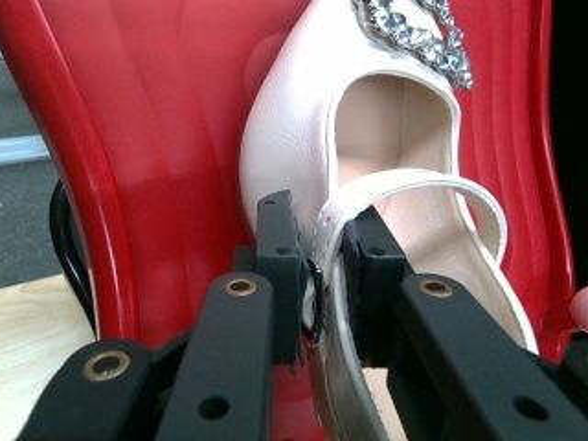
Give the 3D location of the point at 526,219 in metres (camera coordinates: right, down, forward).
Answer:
(0.145, -0.001, 0.257)

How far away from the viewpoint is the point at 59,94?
0.11 m

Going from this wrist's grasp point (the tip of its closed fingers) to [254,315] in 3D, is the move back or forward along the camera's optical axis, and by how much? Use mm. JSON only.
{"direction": "back", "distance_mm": 45}

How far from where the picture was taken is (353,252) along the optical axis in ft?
0.28

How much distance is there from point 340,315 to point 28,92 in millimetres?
109

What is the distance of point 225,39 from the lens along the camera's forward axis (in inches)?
5.72

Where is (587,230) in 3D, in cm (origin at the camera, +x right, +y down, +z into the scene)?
(77.2, 2.7, 109.0)

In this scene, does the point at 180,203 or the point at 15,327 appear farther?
the point at 15,327

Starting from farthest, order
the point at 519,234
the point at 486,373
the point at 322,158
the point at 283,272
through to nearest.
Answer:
the point at 519,234 > the point at 322,158 > the point at 283,272 > the point at 486,373

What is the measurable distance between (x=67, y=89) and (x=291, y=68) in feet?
0.23

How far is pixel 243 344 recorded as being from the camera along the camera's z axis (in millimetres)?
60

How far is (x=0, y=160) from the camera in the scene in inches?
43.50

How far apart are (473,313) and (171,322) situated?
0.10m

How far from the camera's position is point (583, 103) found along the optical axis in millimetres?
986

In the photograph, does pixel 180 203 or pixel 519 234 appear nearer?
pixel 180 203

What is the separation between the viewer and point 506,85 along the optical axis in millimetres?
238

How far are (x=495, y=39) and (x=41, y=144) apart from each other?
1.30 metres

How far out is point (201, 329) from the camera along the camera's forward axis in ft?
0.21

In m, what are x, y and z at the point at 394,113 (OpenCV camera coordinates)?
(0.043, -0.046, 0.174)

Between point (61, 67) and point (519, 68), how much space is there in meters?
0.24

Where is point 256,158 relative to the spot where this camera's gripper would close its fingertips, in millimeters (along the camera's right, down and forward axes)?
(-16, -22, 18)

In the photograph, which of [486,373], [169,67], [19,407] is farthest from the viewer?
[19,407]

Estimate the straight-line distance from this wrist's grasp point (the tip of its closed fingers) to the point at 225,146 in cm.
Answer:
5.4

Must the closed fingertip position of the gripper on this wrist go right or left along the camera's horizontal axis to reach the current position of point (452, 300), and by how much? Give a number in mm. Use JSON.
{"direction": "right", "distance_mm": 25}

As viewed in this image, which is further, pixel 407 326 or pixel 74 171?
pixel 74 171

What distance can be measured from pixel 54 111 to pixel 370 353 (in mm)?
110

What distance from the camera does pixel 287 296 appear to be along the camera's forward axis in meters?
0.08
